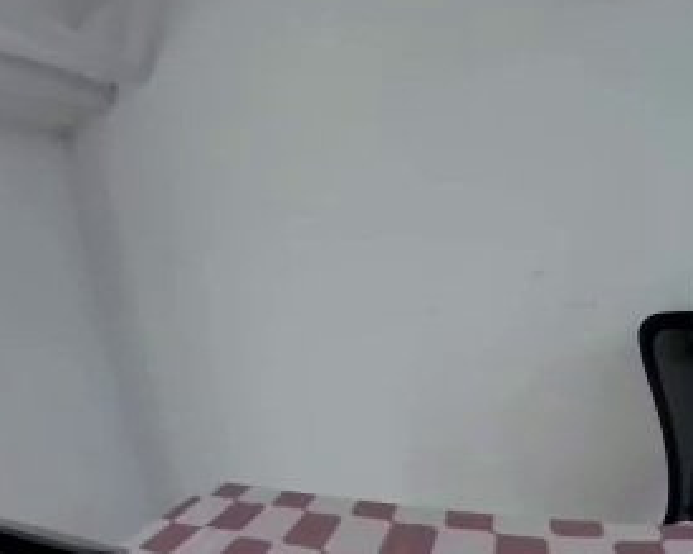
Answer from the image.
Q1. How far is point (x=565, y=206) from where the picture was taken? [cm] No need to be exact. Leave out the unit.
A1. 95

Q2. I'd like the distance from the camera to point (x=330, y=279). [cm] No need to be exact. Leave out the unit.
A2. 112

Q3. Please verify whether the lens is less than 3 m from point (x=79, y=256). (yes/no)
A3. Yes

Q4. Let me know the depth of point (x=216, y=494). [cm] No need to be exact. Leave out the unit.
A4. 57

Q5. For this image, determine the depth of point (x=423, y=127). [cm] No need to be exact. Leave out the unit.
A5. 104

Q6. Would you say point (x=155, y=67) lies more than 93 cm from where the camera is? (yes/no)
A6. Yes

